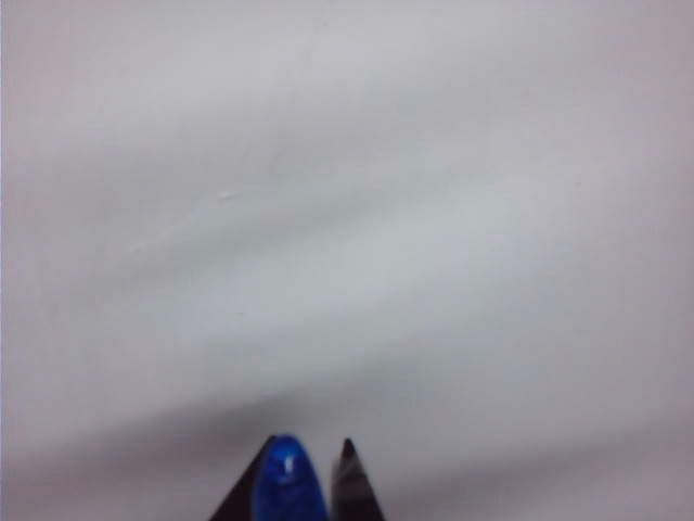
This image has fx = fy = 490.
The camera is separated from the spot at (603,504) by 141 millimetres.
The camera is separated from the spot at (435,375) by 135 millimetres.
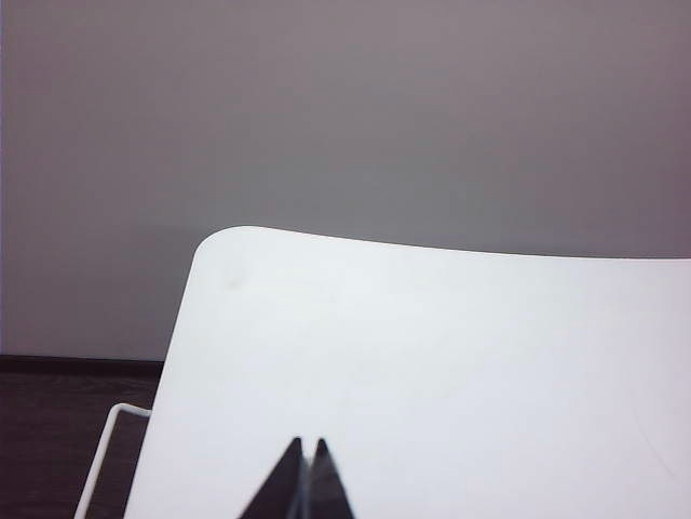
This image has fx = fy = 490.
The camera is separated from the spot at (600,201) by 874 millimetres.
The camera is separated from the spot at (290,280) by 428 millimetres.
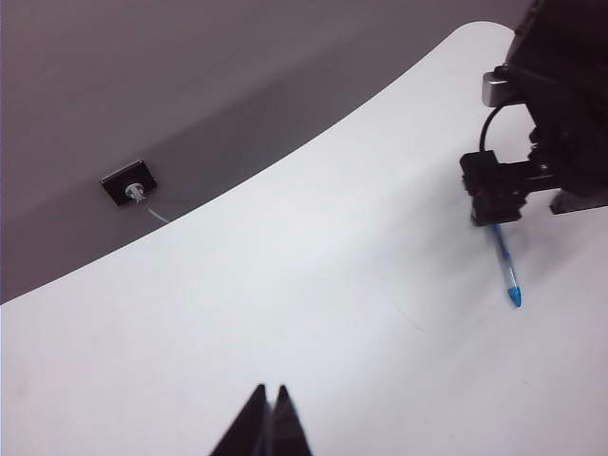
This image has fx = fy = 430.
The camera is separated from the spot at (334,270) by 417 millimetres.
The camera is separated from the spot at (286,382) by 368 millimetres.
